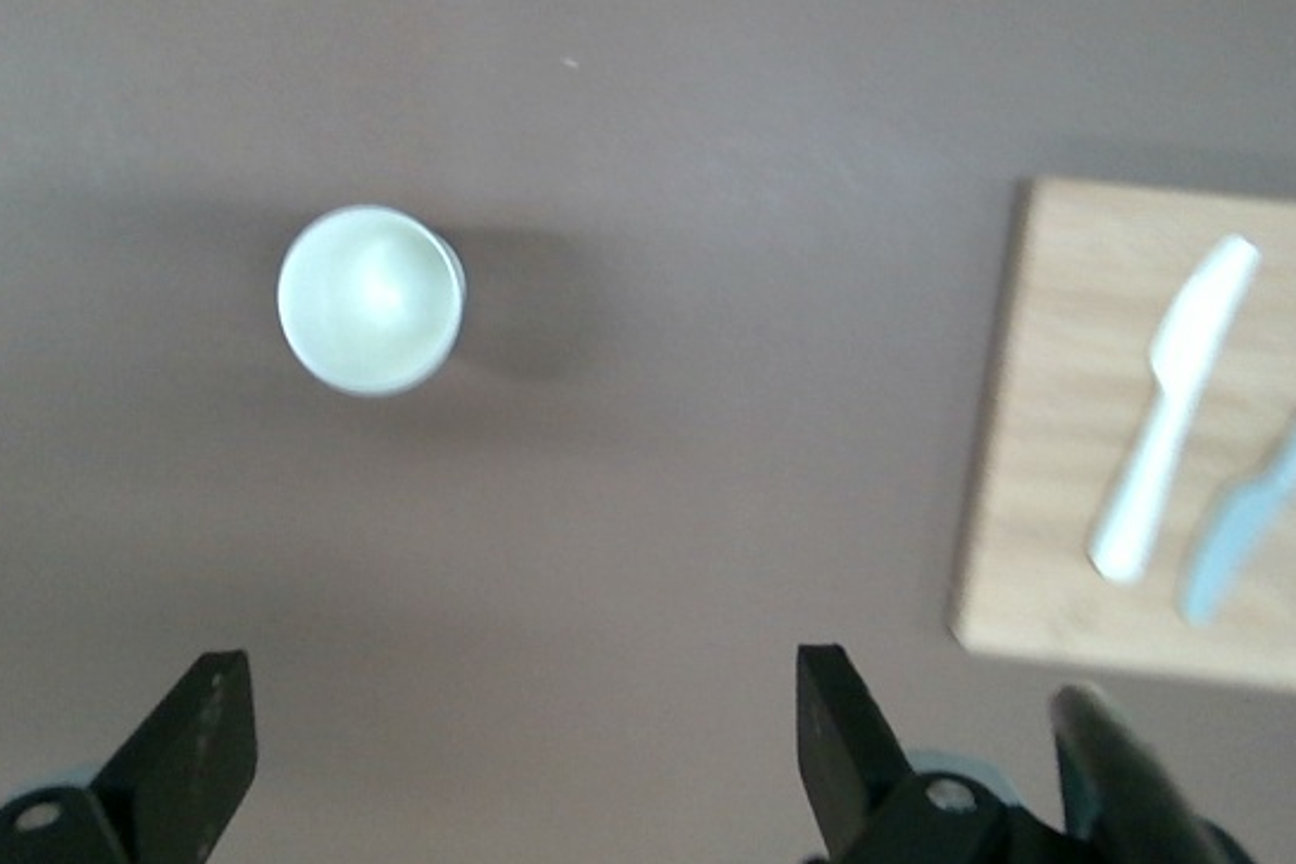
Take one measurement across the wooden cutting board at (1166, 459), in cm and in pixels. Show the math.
Actual size ≈ 24.2 cm
Edge pixels: (1143, 674), (1195, 193)
Size in the image = √((1195 − 1143)² + (674 − 193)²) = 484 px
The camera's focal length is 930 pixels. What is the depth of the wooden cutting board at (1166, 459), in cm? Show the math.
Depth = focal length × actual size ÷ size in the image = 930 × 24.2 ÷ 484 = 46.5 cm
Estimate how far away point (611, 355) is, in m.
0.46
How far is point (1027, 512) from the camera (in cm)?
45.4
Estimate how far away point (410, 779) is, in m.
0.50
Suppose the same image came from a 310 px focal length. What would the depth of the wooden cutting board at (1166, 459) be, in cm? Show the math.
Depth = focal length × actual size ÷ size in the image = 310 × 24.2 ÷ 484 = 15.5 cm
